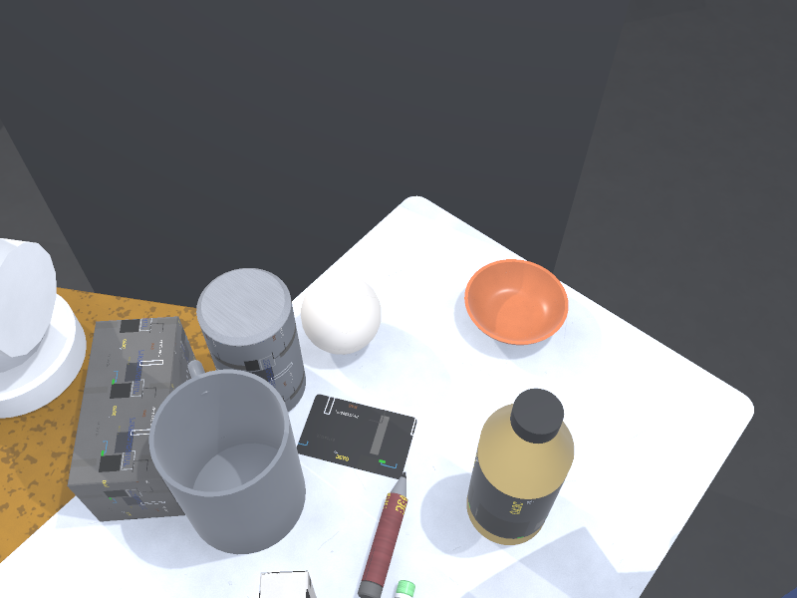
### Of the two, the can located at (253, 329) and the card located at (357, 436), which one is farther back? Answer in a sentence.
For the can located at (253, 329) versus the card located at (357, 436), the deeper object is the card.

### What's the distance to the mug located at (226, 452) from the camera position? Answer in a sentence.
The mug located at (226, 452) appears at a camera distance of 60 centimetres.

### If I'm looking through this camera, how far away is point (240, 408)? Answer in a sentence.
In this image, the depth of point (240, 408) is roughly 56 centimetres.

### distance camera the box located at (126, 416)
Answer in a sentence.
The picture puts the box located at (126, 416) at a depth of 55 centimetres.

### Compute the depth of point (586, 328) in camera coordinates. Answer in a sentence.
Point (586, 328) appears at a camera distance of 68 centimetres.

